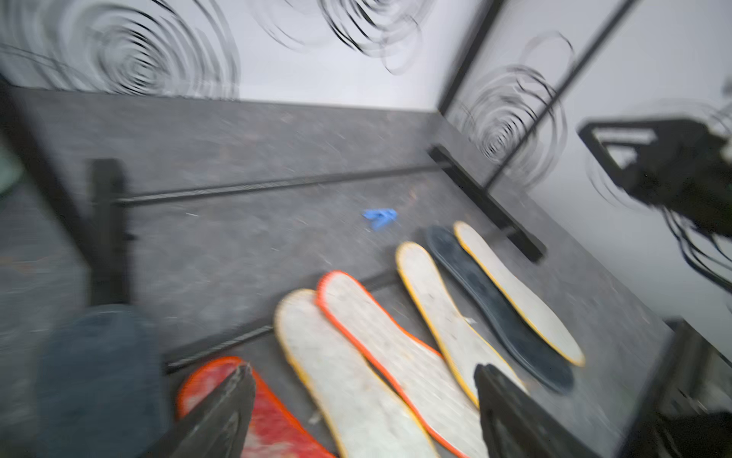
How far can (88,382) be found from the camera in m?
0.17

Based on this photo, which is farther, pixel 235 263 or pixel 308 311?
pixel 235 263

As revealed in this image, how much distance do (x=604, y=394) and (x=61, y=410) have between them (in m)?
0.55

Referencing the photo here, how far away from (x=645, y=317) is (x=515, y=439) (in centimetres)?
62.1

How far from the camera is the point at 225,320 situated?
0.832 ft

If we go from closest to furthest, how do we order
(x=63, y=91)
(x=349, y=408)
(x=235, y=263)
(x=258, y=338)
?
1. (x=349, y=408)
2. (x=258, y=338)
3. (x=235, y=263)
4. (x=63, y=91)

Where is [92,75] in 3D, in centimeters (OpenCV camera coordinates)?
(-43.4, -23.5, 40.9)

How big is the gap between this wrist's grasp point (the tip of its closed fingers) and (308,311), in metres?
0.17

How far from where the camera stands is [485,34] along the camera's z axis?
692 millimetres

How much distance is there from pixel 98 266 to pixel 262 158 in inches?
9.90

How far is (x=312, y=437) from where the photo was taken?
0.694ft

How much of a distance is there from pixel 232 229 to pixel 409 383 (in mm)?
262

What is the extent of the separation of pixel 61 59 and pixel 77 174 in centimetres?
22.9

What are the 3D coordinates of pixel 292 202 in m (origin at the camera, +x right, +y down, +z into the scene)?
(-0.104, -0.041, 0.377)

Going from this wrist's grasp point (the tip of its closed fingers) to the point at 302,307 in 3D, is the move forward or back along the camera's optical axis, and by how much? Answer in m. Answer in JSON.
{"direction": "forward", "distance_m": 0.160}

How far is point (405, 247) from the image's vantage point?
1.127ft

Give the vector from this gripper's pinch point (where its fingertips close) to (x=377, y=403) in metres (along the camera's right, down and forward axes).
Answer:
(0.013, 0.098, 0.142)

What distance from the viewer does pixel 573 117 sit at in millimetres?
582

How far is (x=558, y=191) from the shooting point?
628 millimetres

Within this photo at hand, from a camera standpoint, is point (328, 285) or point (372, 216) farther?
point (372, 216)

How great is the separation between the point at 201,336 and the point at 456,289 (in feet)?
1.05

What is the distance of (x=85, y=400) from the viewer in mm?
163

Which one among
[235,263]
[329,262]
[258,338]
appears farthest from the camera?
[329,262]

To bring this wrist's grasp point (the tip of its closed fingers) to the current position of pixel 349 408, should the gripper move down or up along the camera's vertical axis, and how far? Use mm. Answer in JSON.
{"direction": "down", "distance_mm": 96}

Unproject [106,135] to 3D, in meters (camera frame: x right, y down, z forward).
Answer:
(-0.349, -0.123, 0.347)

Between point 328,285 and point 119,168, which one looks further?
point 119,168

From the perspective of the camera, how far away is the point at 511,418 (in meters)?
0.07
